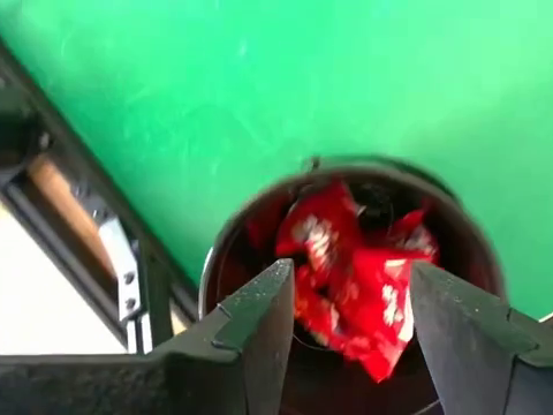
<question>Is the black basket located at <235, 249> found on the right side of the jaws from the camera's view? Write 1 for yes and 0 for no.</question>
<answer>0</answer>
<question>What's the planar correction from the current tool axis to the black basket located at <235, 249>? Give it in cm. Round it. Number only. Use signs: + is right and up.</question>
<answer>[-5, -3]</answer>
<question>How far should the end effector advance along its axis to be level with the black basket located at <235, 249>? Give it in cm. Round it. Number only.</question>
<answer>8</answer>
